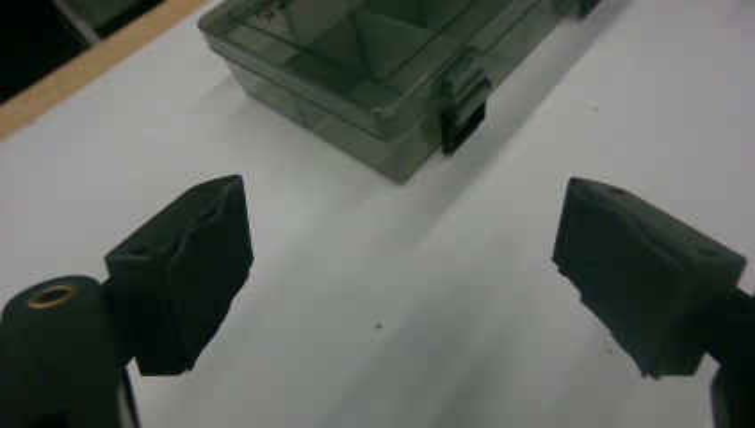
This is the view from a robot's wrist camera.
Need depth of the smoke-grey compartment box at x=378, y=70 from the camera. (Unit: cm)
It's about 16.0 centimeters away.
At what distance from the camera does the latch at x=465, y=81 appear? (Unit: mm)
Around 152 millimeters.
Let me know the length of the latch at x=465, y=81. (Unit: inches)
Estimated 1.5 inches.
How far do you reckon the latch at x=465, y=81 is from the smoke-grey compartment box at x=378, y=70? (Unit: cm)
Around 3.6 centimeters, point to point.
